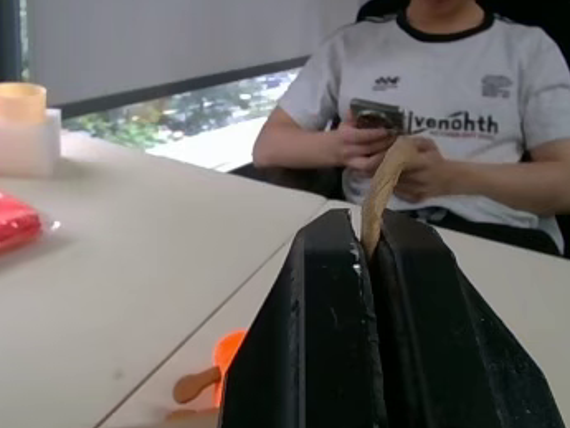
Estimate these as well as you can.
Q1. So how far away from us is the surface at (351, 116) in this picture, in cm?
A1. That's 93.5 centimeters.

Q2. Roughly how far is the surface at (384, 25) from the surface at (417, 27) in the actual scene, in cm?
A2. Around 5.9 centimeters.

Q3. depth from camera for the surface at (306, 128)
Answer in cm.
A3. I'd say 123.3 centimeters.

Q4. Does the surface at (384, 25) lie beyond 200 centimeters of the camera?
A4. no

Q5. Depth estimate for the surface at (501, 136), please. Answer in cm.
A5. 108.1 centimeters.

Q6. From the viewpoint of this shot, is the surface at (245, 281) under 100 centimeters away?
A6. yes

